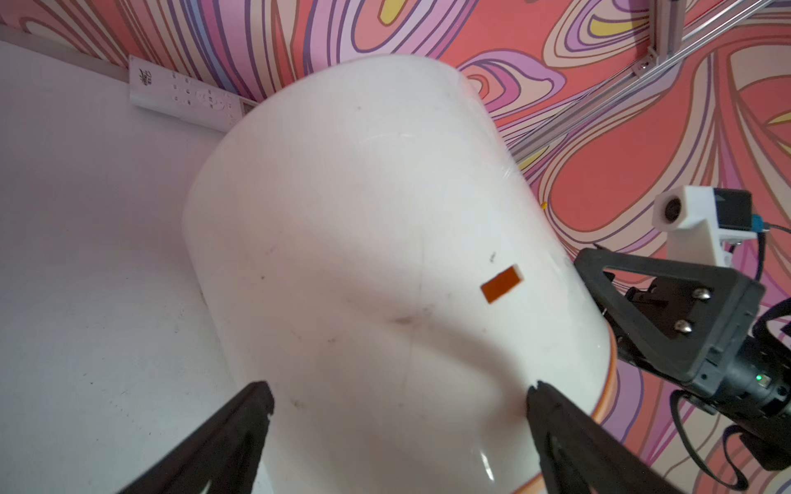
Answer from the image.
Operator: Find the left/right offset of the white remote relative to the tips of the gripper.
[a] right 0.221 m [b] left 0.221 m
Robot: b
Operator: What is the forward (approach-axis) distance from the jaw tips to the white remote?
[a] 0.256 m [b] 0.151 m
Robot: a
